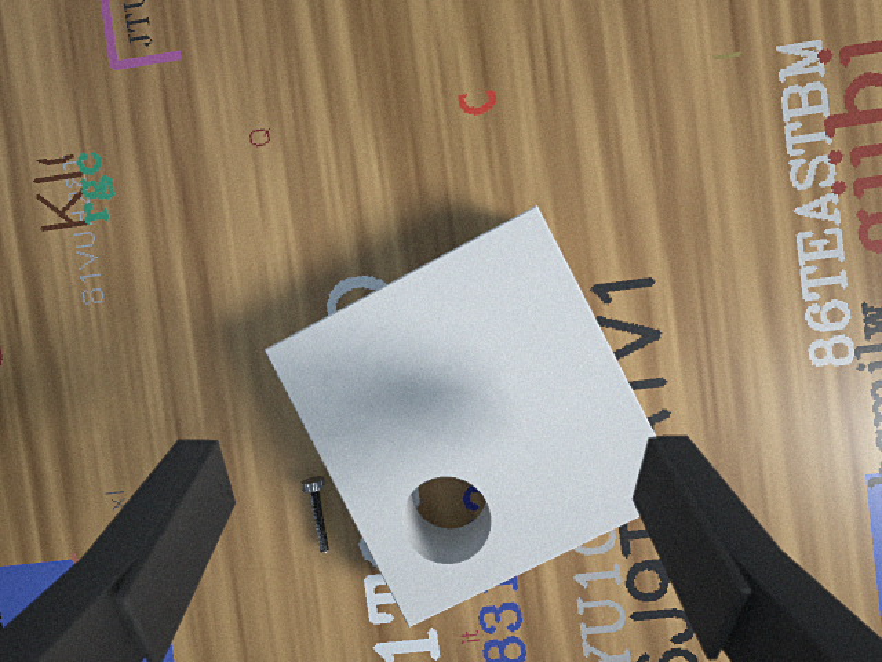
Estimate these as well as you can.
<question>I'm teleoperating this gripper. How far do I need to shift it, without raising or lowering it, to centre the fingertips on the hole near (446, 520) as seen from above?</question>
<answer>0.025 m</answer>
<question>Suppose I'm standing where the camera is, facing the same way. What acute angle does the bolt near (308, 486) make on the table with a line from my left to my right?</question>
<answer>81°</answer>
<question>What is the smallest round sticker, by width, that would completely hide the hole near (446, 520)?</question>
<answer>0.024 m</answer>
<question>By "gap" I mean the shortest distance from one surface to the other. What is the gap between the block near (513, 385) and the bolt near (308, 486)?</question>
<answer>0.009 m</answer>
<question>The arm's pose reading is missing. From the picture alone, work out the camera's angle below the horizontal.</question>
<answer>87°</answer>
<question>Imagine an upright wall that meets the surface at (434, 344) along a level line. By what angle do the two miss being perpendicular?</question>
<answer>0°</answer>
